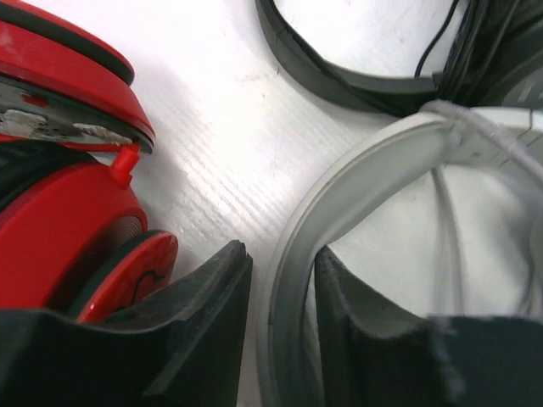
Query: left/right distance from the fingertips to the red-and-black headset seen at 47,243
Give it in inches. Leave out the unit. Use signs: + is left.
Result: 2.1
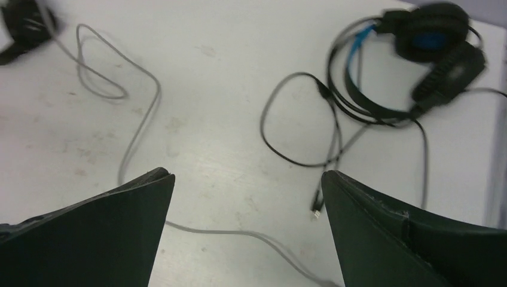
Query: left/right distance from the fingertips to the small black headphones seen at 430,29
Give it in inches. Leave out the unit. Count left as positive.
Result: -10.7
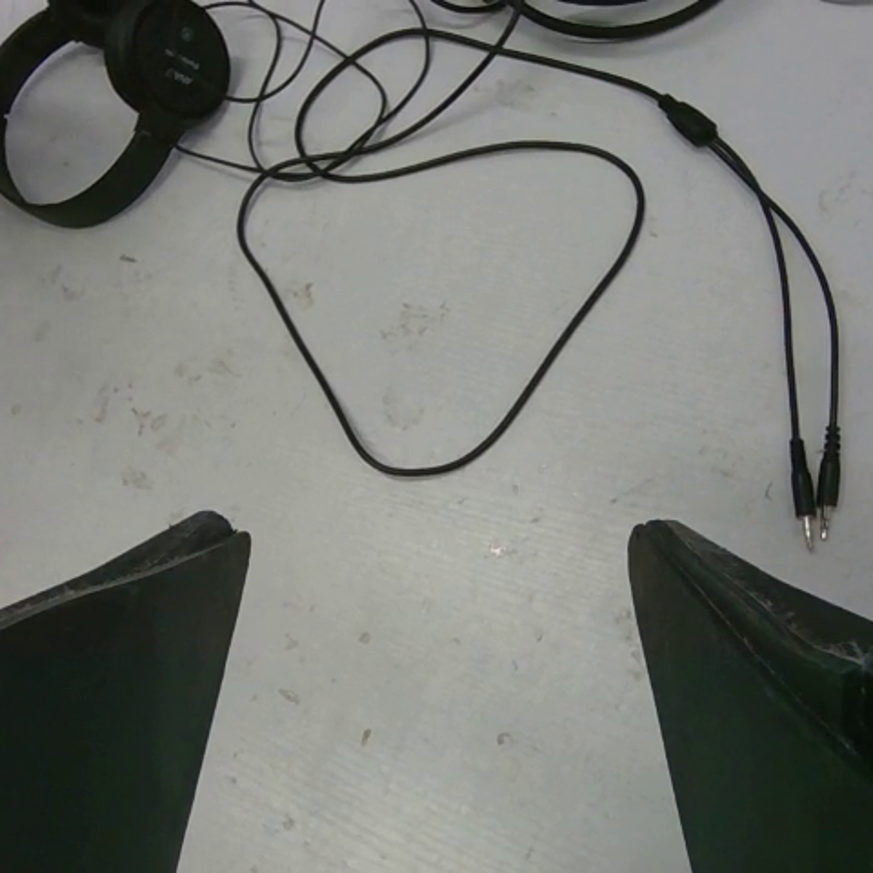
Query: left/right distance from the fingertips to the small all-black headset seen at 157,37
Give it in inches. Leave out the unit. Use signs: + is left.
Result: 6.4
